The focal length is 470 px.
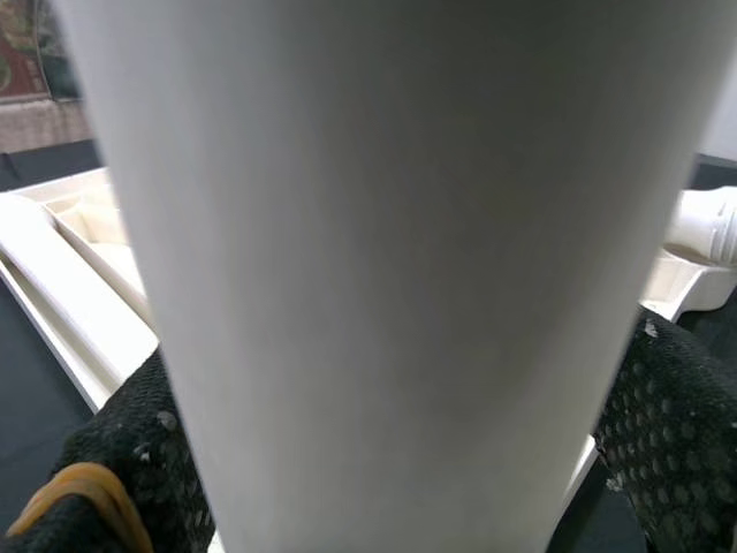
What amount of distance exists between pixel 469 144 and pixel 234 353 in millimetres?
35

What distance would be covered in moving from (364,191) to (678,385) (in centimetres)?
5.2

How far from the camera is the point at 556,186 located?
1.72 inches

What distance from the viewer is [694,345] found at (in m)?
0.07

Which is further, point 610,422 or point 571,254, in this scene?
point 610,422

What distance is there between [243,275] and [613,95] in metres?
0.04

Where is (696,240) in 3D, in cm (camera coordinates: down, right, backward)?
(-2.0, 22.0, -31.8)

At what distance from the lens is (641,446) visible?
0.223 feet

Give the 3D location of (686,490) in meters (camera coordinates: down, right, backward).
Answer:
(0.029, 0.040, -0.060)

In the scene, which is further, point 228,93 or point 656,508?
point 656,508

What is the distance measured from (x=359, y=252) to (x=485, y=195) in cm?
1.3

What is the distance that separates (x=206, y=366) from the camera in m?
0.06

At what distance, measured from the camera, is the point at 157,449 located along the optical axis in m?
0.06

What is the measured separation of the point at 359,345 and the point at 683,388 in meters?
0.05

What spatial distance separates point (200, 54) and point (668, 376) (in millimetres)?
70

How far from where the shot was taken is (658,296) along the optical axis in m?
0.31

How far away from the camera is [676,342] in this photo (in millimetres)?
68

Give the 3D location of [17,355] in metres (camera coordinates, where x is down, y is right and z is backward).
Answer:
(0.055, -0.227, -0.293)

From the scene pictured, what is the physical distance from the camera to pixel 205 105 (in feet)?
0.14

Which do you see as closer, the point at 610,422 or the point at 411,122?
the point at 411,122

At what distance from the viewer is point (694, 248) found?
32.2 centimetres
